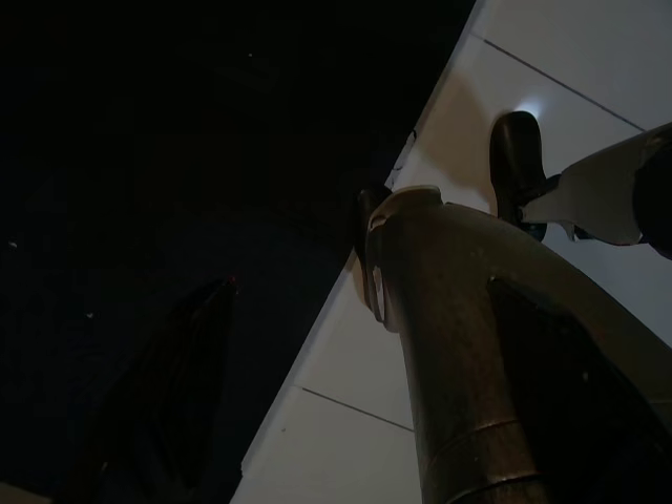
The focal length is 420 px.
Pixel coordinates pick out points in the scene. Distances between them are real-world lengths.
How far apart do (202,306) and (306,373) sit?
0.564 meters

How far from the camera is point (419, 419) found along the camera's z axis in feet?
0.385

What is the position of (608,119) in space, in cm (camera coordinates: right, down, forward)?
(37.1, -18.2, 56.5)

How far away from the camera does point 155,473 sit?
0.066 metres

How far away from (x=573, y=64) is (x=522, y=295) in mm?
590

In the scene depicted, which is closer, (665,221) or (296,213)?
(665,221)

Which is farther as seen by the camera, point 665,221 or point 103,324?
point 103,324

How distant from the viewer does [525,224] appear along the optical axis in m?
0.535

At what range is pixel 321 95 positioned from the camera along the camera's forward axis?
0.530m

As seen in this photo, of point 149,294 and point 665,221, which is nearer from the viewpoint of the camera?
point 665,221

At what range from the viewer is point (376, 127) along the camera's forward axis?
1.796 ft

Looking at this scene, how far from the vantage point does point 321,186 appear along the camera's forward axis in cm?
55.6

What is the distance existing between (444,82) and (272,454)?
603 millimetres

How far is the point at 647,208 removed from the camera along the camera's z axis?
0.272 meters

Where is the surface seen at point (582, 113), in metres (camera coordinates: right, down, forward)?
(0.334, -0.189, 0.565)

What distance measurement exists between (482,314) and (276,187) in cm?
45.9

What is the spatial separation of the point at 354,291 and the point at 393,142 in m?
0.210

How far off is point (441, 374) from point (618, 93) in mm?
615

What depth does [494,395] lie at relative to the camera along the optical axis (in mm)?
101

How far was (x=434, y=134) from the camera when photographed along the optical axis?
1.864ft

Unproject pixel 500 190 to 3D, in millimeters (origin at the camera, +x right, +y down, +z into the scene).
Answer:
(224, -85, 571)
